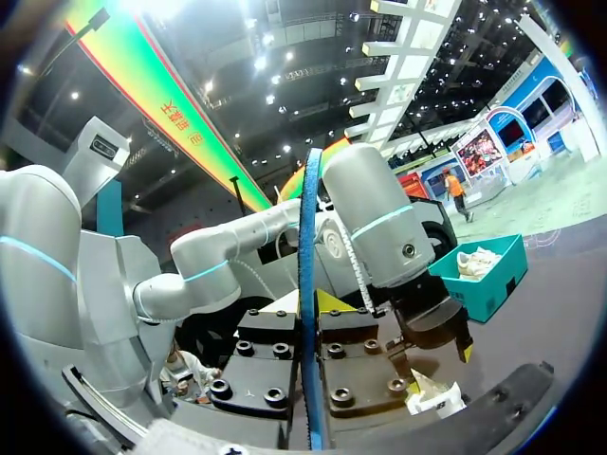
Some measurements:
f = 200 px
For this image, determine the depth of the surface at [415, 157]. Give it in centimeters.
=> 735.1
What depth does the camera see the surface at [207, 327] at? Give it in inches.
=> 94.9
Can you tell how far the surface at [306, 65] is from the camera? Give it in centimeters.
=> 452.2
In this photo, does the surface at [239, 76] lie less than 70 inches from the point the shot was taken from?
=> nope
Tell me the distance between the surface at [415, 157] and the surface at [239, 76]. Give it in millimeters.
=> 7284
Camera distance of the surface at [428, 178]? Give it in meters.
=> 6.375
